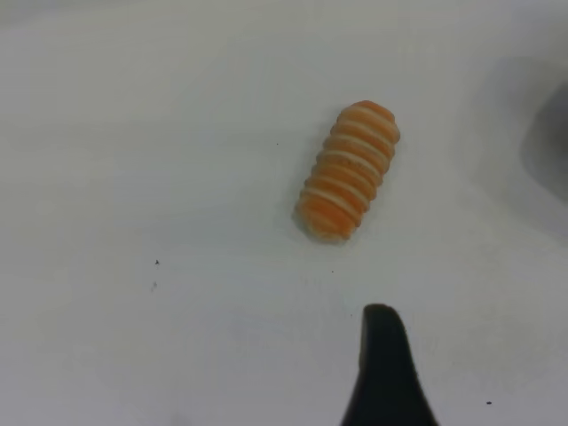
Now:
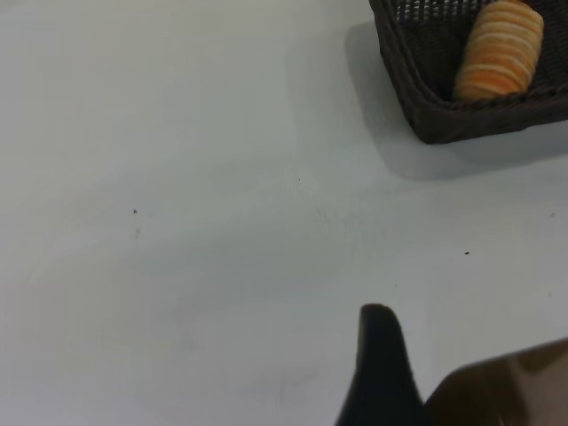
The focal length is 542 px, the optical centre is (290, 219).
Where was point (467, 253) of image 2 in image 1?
[490, 403]
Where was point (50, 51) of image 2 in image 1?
[115, 67]
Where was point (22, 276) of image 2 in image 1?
[26, 302]
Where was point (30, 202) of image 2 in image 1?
[54, 224]
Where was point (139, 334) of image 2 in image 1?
[128, 399]
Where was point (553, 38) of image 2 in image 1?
out of view
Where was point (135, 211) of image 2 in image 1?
[157, 262]
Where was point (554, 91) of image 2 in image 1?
out of view
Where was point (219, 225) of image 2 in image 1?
[239, 300]
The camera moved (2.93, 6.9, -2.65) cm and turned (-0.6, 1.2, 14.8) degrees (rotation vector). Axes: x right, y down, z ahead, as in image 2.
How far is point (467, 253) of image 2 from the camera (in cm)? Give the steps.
Same point in image 1: (490, 403)
Lens distortion: small
Without the rotation = (490, 403) rotated by (0.6, -1.2, -14.8) degrees = (516, 340)
Parallax in y = 340 − 253 = 87 px
Pixels from centre = 340 − 219 = 121 px
Depth = (focal length × move down − pixels from centre × move ahead) / parallax = (542 × 6.9 − 121 × (-2.65)) / 87 = (3739.8 − (-320.65)) / 87 = 4060.45 / 87 = 46.7 cm
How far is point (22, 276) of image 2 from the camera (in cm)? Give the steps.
Same point in image 1: (26, 302)
Lens distortion: small
Without the rotation = (26, 302) rotated by (0.6, -1.2, -14.8) degrees = (42, 364)
Parallax in y = 364 − 276 = 88 px
Pixels from centre = 364 − 219 = 145 px
Depth = (focal length × move down − pixels from centre × move ahead) / parallax = (542 × 6.9 − 145 × (-2.65)) / 88 = (3739.8 − (-384.25)) / 88 = 4124.05 / 88 = 46.9 cm
